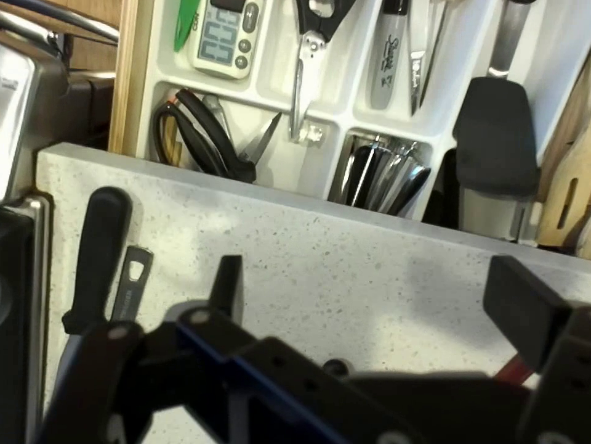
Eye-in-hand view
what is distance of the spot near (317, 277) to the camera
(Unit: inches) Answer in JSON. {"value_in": 14.7}
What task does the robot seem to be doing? Sorting or picking up kitchen utensils
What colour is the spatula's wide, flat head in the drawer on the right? Black
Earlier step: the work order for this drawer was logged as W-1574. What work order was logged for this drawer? W-1574
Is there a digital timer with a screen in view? Yes
